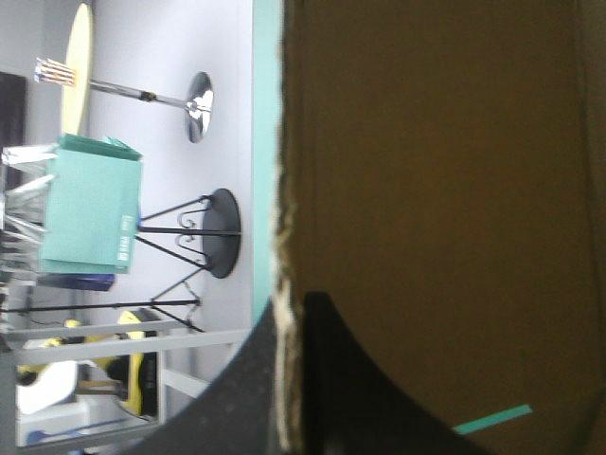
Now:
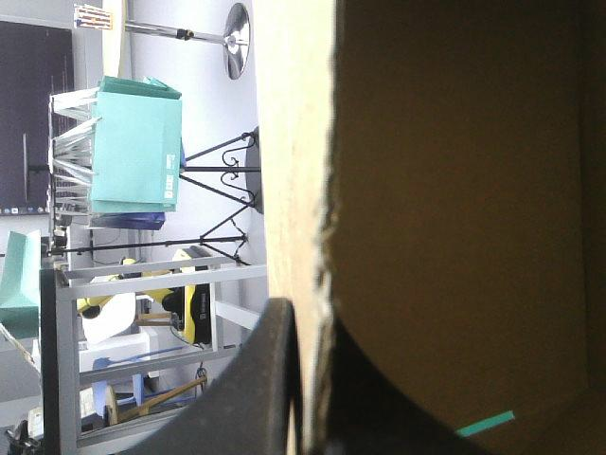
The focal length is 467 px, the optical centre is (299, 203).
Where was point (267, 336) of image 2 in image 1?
on the gripper
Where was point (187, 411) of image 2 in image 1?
on the gripper
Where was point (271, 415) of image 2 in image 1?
on the gripper
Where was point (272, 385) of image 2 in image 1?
on the gripper
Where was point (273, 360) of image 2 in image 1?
on the gripper
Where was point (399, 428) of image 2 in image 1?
on the gripper
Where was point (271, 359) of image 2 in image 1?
on the gripper
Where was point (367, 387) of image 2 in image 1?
on the gripper
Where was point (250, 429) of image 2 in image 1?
on the gripper
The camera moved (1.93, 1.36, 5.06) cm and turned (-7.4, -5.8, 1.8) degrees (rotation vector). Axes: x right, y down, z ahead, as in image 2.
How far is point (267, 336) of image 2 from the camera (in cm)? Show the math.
Same point in image 1: it moves with the camera, so can't triangulate
Depth ≈ 9.2 cm
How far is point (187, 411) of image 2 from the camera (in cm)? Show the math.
Same point in image 1: it moves with the camera, so can't triangulate
Depth ≈ 6.9 cm
